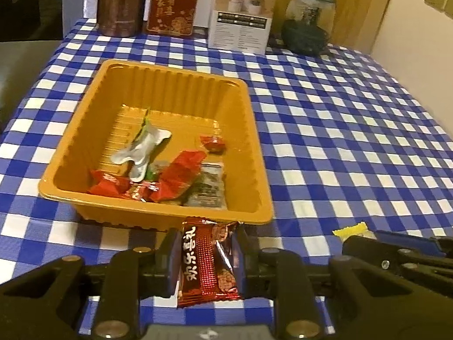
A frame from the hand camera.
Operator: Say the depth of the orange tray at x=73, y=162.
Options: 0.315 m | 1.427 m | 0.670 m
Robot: 0.315 m
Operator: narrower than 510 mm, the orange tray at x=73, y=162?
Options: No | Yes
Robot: Yes
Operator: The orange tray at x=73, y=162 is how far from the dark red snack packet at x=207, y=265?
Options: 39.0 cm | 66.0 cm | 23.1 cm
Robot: 23.1 cm
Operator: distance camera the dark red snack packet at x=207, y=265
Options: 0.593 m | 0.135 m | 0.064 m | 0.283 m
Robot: 0.135 m
